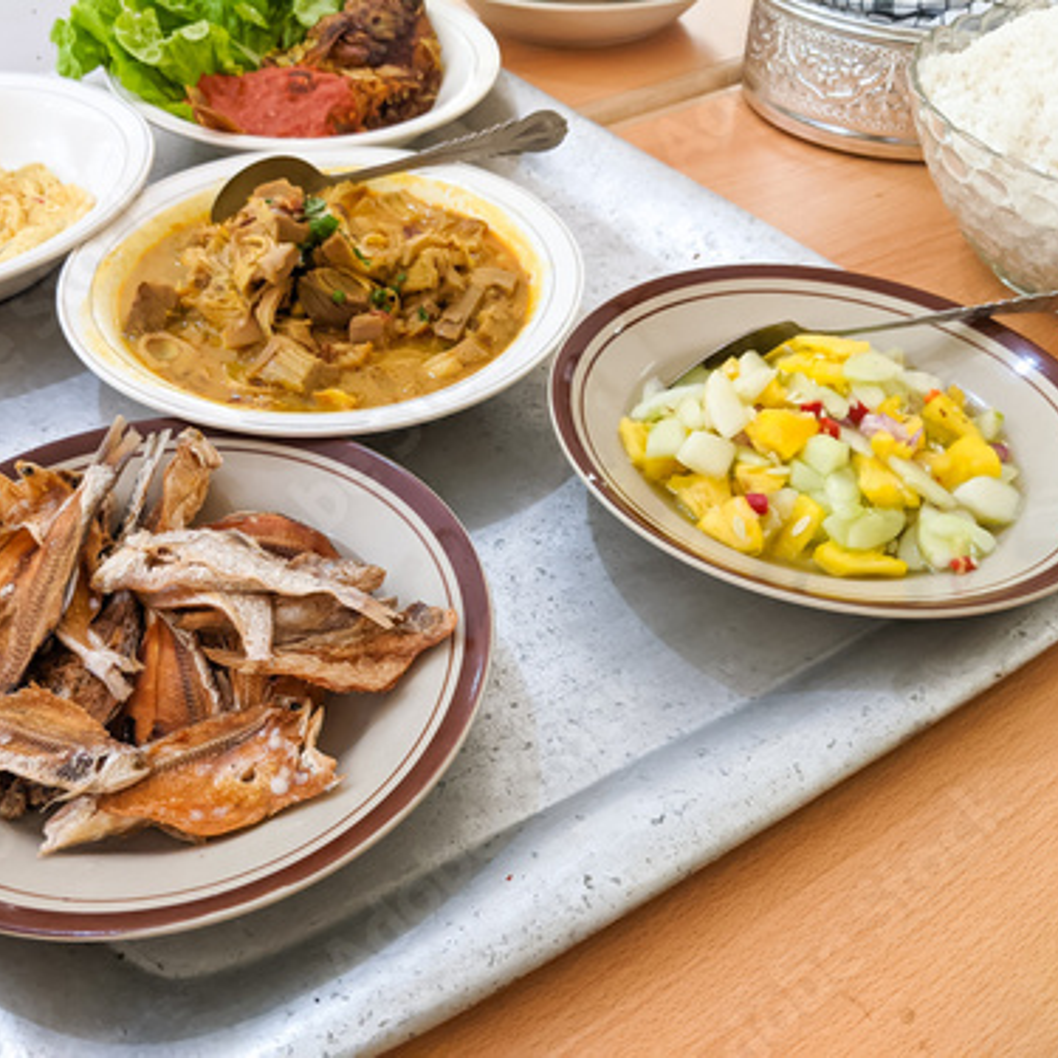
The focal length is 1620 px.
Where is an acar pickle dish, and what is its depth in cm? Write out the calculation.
Location: (830, 461)
Opposite edges: (619, 424), (1019, 495)
Size in the image = √((1019 - 619)² + (495 - 424)²) = 406 px
True size ≈ 14.9 cm
Depth = focal length · true size / size in the image = 1620 · 14.9 / 406 = 59.5 cm
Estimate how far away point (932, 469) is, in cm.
59.9
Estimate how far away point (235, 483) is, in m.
0.59
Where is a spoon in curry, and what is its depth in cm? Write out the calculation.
Location: (427, 156)
Opposite edges: (213, 201), (565, 128)
Size in the image = √((565 - 213)² + (201 - 128)²) = 359 px
True size ≈ 16.3 cm
Depth = focal length · true size / size in the image = 1620 · 16.3 / 359 = 73.6 cm
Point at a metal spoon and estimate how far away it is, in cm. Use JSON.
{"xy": [943, 317], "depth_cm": 63.6}
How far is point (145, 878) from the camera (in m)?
0.48
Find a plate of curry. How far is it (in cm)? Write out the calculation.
Location: (323, 300)
Opposite edges: (63, 317), (582, 283)
Size in the image = √((582 - 63)² + (317 - 283)²) = 520 px
True size ≈ 21.7 cm
Depth = focal length · true size / size in the image = 1620 · 21.7 / 520 = 67.6 cm
